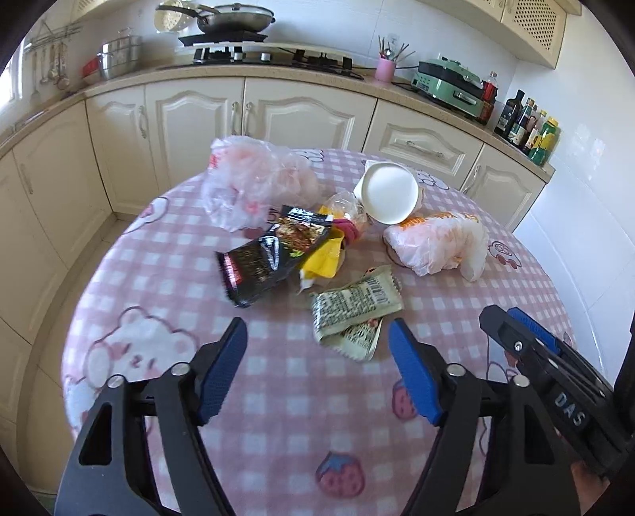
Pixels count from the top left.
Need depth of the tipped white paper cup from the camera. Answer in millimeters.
199
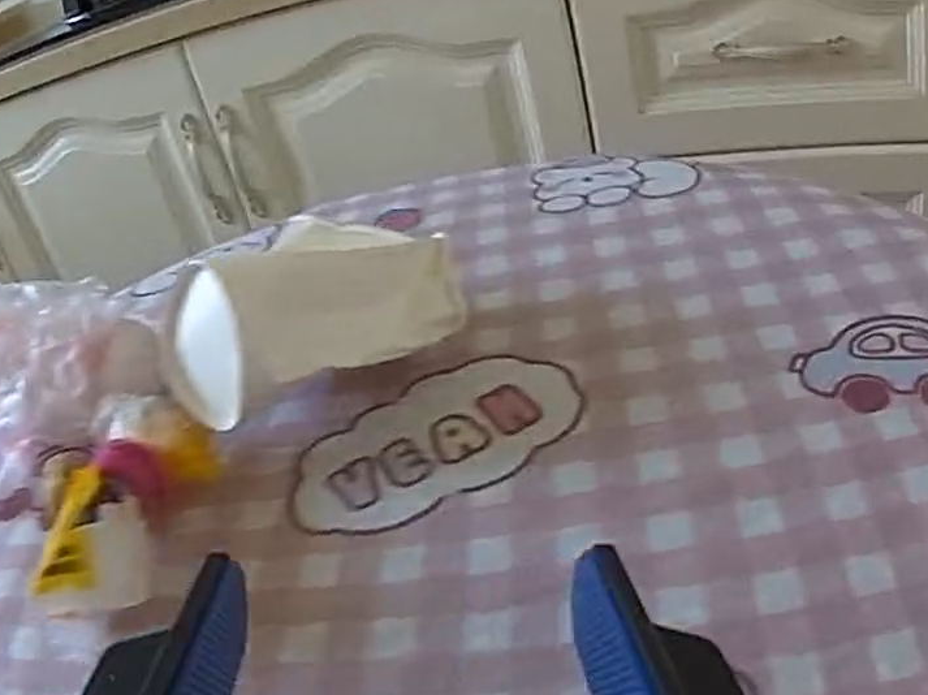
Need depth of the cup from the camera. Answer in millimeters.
233
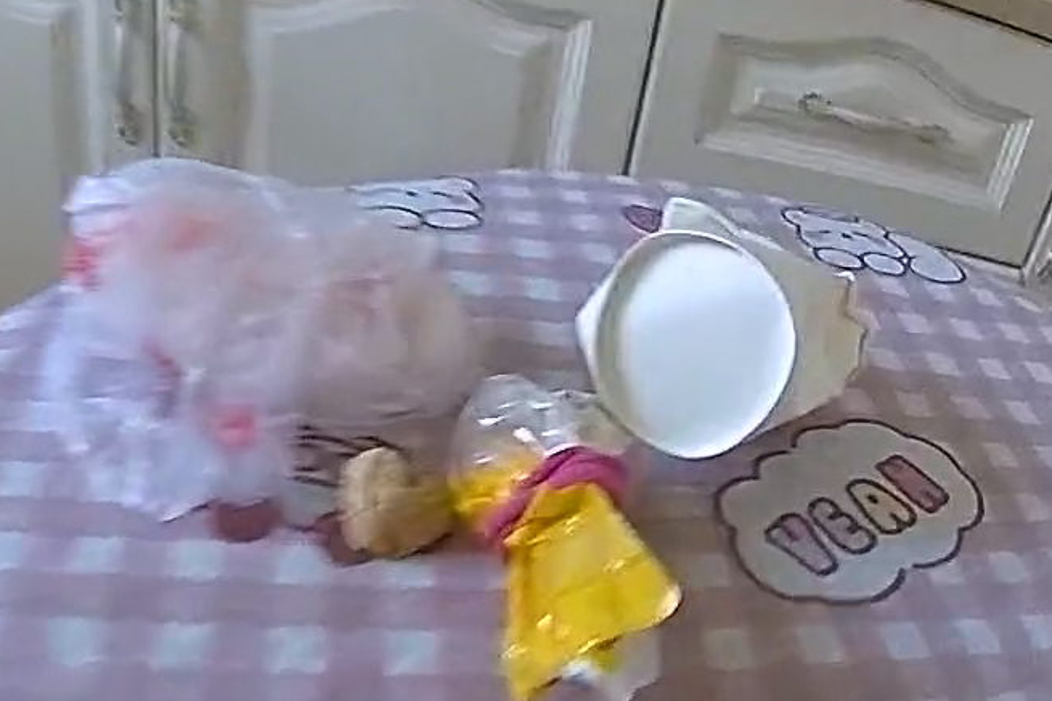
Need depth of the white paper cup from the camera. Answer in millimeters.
232
